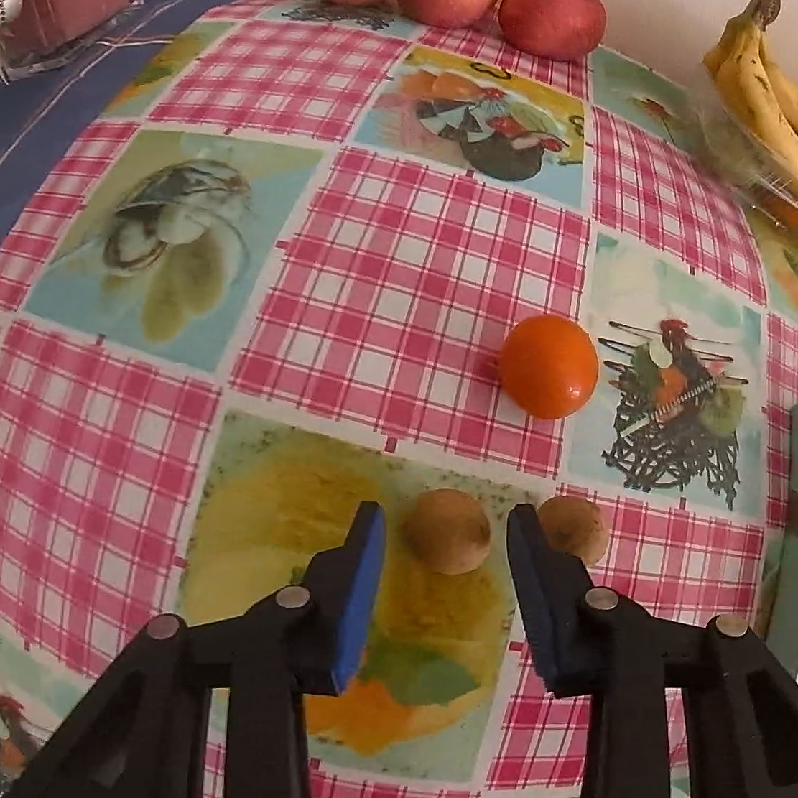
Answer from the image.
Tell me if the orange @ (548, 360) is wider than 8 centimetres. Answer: nope
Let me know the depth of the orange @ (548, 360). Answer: about 5 inches
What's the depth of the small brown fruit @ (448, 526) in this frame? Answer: about 5 inches
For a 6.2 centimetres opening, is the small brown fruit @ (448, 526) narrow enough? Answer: yep
